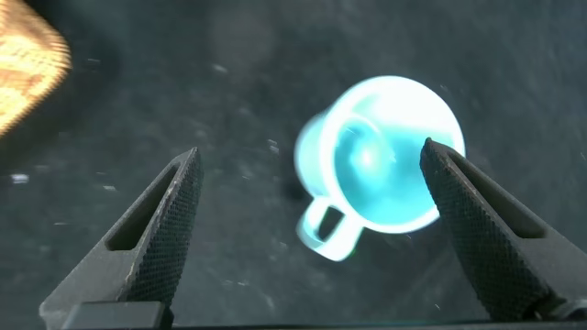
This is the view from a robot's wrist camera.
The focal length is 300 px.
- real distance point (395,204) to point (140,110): 19.1 centimetres
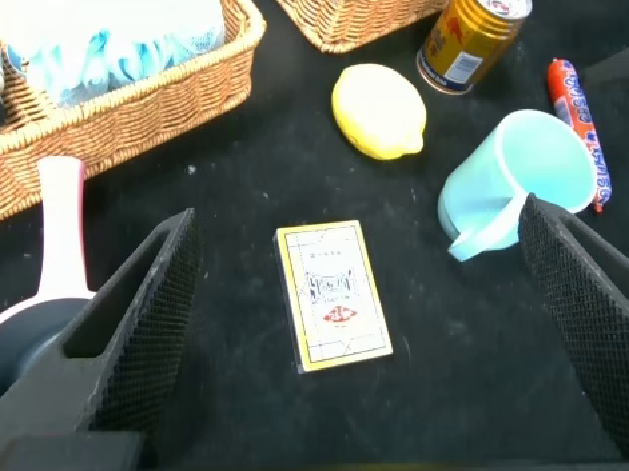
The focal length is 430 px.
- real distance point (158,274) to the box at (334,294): 20.5 centimetres
